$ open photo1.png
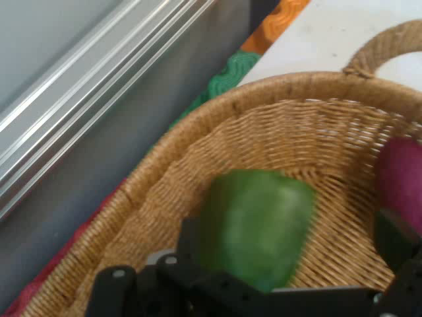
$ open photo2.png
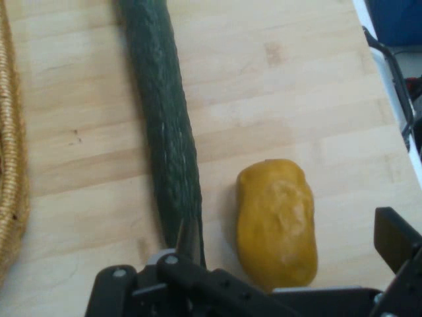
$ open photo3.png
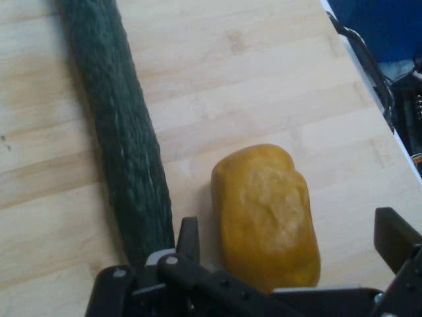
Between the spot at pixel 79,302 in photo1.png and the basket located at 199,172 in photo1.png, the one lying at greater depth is the basket located at 199,172 in photo1.png.
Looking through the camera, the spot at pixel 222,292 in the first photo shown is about 11 centimetres away.
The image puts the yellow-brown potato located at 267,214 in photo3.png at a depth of 22 centimetres.
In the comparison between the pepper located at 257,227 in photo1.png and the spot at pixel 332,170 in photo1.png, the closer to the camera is the pepper located at 257,227 in photo1.png.
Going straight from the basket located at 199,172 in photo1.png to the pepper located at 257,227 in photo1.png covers 10 centimetres.
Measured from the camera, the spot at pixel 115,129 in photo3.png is 24 centimetres away.
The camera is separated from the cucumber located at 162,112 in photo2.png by 30 centimetres.
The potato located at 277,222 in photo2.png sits 27 centimetres from the camera.
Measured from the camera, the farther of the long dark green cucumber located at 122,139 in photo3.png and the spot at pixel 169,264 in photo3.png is the long dark green cucumber located at 122,139 in photo3.png.
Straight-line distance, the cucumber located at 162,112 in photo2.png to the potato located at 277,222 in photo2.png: 12 centimetres.
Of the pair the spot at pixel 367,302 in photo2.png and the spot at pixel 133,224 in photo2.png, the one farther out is the spot at pixel 133,224 in photo2.png.
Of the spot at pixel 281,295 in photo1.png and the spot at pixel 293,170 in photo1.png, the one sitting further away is the spot at pixel 293,170 in photo1.png.
